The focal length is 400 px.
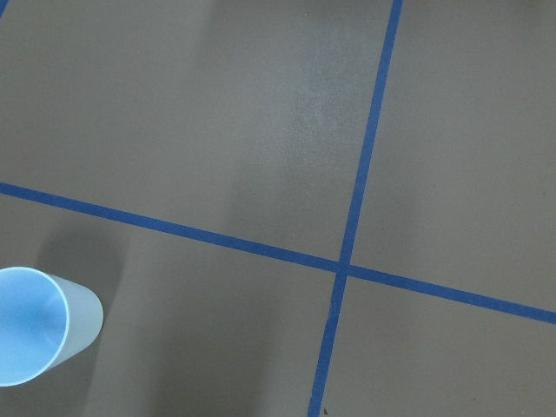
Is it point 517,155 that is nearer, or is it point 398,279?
point 398,279

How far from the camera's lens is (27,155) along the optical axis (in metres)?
0.377

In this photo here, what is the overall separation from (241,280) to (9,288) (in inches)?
6.97

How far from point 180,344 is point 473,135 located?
0.333 meters

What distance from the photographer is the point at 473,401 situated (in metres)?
0.336

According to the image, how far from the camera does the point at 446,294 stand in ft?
1.163

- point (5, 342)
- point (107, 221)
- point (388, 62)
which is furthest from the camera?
point (388, 62)

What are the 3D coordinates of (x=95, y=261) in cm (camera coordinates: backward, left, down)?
(-35.7, 16.3, 4.9)

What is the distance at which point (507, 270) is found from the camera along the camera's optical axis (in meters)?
0.360

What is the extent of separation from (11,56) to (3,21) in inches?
1.68

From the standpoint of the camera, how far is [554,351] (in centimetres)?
34.5

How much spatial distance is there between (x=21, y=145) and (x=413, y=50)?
0.393 meters

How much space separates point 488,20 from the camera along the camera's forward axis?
16.25 inches

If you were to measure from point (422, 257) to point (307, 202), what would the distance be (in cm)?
11.5

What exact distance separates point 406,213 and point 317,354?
150 mm

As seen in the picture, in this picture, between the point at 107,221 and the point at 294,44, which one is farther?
the point at 294,44

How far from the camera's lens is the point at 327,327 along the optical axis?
1.141 ft

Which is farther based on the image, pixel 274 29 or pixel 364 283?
pixel 274 29

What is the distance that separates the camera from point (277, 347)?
34.4 cm

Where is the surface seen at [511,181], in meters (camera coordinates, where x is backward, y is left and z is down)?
(-0.377, -0.220, -0.024)

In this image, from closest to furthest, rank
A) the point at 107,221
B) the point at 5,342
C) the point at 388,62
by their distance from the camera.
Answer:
the point at 5,342, the point at 107,221, the point at 388,62

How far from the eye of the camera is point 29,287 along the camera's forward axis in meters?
0.313

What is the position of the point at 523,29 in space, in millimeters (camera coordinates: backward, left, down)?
(-411, -253, -184)
